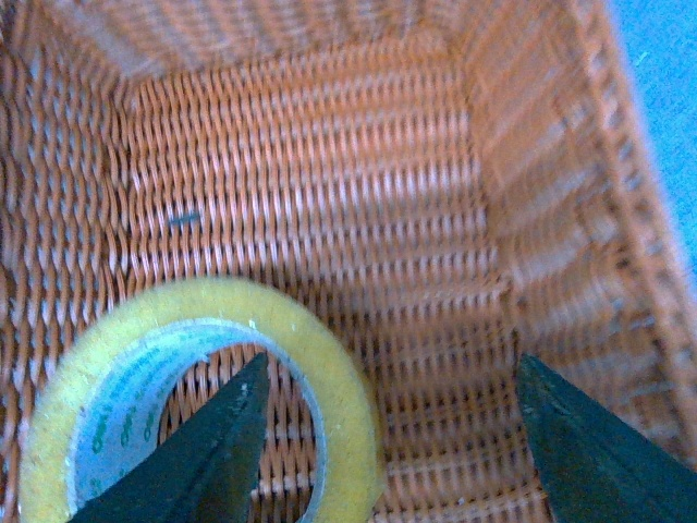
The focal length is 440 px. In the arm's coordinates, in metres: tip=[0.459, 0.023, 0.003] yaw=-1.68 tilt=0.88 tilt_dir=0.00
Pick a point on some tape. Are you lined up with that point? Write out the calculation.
Tape: at (327, 392)
Going straight down, the gripper lands at: (392, 390)
Gap right in the image ≈ -0.017 m
Gap up in the image ≈ -0.005 m
Image right, in the arm's axes = (cos(yaw), sin(yaw)) = (cos(-1.68), sin(-1.68)) = (-0.109, -0.994)
Image up, in the arm's axes = (-sin(yaw), cos(yaw)) = (0.994, -0.109)
Move = gap right × image right + gap up × image up = -0.017 × (-0.109, -0.994) + (-0.005) × (0.994, -0.109) = (-0.003, 0.017) m
Goal = tip + move = (0.459, 0.023) + (-0.003, 0.017) = (0.456, 0.040) m
Length of the move = √((-0.003)² + 0.017²) = 0.017 m
Lined up (within 0.02 m)? 0.017 < 0.02, so yes
